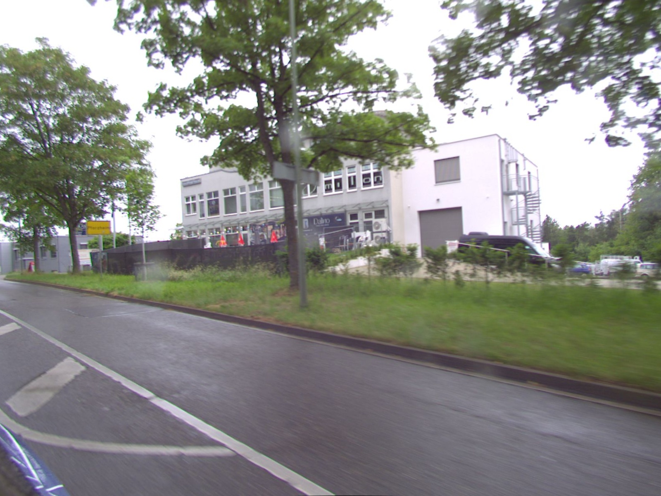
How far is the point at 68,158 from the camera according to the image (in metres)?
25.7

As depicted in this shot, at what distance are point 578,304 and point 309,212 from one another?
28264mm

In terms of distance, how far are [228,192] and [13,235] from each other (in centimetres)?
1690

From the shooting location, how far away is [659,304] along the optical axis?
22.3ft

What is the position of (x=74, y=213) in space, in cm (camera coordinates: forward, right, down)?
(2611, -1575, -211)

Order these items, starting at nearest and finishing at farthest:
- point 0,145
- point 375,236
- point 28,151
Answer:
point 0,145, point 28,151, point 375,236

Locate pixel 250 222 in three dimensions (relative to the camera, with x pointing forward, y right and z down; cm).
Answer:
(3845, -730, -232)

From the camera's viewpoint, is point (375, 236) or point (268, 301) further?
point (375, 236)

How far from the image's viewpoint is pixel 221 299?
11.6 meters

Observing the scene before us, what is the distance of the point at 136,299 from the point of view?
13621 mm

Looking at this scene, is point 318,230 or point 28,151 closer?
point 28,151

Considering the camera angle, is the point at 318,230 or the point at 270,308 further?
the point at 318,230

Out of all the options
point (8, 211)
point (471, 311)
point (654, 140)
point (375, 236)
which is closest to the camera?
point (471, 311)

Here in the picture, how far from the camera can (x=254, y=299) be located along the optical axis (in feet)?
38.0

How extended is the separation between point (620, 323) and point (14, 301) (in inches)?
732

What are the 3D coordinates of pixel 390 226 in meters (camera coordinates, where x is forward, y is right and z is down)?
(29.87, 4.40, -1.53)

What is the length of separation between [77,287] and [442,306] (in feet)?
56.8

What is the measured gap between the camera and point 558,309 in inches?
284

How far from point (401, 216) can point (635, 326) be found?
25.5 meters

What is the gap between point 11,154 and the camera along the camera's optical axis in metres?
21.7

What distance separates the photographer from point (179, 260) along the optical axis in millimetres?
26555

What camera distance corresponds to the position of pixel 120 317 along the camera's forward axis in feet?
34.2

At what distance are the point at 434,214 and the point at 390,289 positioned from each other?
20.4 m
